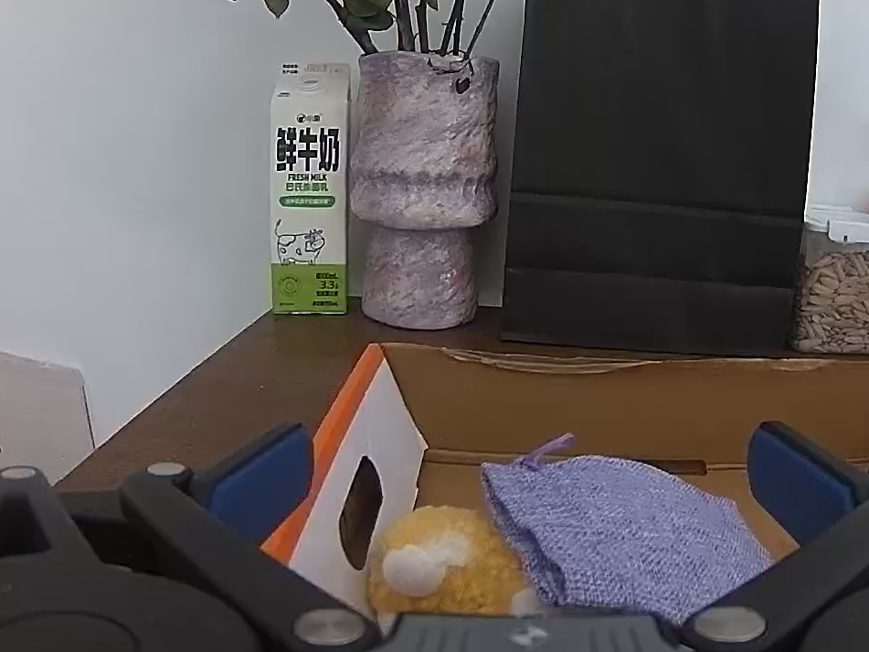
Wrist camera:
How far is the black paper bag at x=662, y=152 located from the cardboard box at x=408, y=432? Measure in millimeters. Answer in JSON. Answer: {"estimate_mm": 325}
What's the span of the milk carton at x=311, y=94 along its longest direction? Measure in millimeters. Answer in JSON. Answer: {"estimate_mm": 233}
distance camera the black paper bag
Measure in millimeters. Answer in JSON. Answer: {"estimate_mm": 563}
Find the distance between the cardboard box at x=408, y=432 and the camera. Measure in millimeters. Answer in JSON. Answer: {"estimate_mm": 362}
